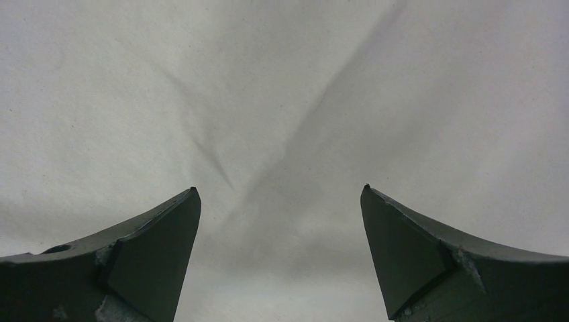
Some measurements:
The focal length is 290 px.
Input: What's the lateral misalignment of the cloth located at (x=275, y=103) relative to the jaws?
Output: 0.4 cm to the left
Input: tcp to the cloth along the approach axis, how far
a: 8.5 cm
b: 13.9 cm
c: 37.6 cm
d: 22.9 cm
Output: a
